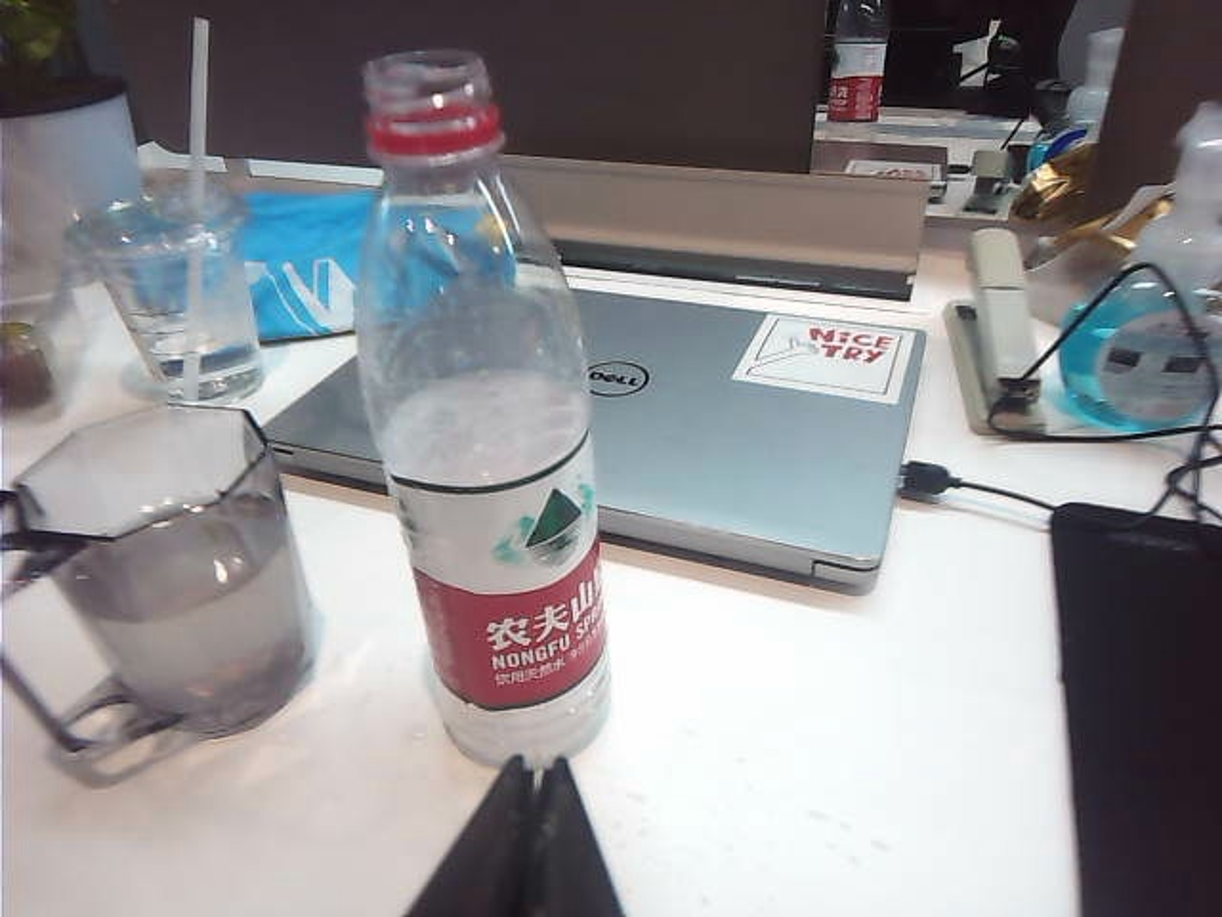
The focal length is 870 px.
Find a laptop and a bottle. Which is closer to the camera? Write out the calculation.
Laptop: at (749, 430), depth ≈ 44.0 cm
Bottle: at (468, 335), depth ≈ 21.3 cm
Comparison: 21.3 < 44.0
Answer: bottle
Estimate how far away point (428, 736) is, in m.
0.321
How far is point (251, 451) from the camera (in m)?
0.322
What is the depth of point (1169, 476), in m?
0.430
